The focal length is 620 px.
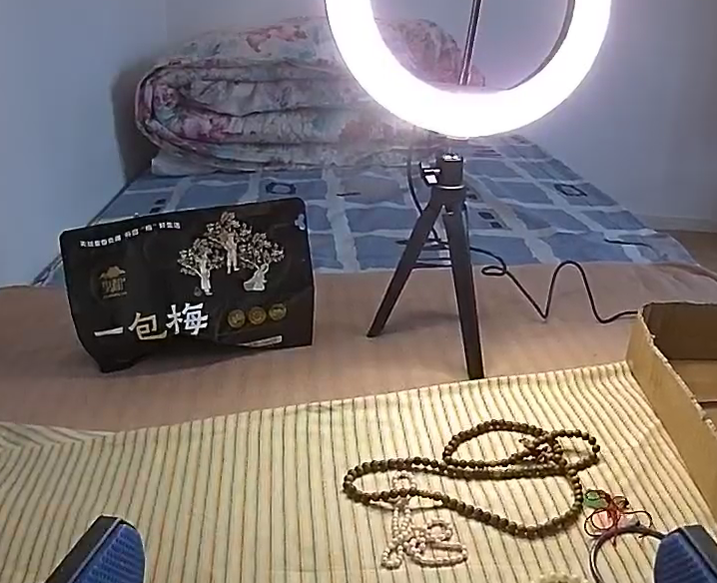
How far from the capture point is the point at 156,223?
1.805 ft

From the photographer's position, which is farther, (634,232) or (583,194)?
(583,194)

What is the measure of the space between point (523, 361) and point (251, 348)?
27.0cm

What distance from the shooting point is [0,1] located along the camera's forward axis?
2.192ft

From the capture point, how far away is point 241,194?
1.155 meters

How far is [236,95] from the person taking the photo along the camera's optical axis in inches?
48.95

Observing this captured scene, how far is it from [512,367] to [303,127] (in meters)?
0.873

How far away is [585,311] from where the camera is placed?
68.4 centimetres

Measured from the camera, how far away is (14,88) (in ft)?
2.451

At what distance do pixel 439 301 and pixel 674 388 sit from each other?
1.041 ft

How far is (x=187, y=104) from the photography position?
1.230 m

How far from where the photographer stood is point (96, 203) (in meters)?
1.119

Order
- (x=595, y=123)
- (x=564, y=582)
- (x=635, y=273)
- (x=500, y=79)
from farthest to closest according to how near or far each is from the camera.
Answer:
1. (x=595, y=123)
2. (x=635, y=273)
3. (x=500, y=79)
4. (x=564, y=582)

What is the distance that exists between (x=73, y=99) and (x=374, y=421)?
840 mm

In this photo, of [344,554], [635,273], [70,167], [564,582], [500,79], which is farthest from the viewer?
[70,167]

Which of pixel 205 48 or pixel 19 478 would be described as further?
pixel 205 48

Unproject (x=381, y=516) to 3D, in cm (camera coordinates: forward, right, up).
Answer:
(39.9, 1.5, -15.2)

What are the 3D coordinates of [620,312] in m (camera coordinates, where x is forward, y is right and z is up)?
(0.676, 0.306, -0.021)

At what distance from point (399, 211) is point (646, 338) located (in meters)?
0.614

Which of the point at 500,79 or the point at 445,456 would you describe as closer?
the point at 445,456

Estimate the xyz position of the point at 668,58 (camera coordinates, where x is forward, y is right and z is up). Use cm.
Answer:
(174.2, 99.7, 79.2)

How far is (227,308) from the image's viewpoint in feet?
1.875

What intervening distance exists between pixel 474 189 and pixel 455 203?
2.194 feet
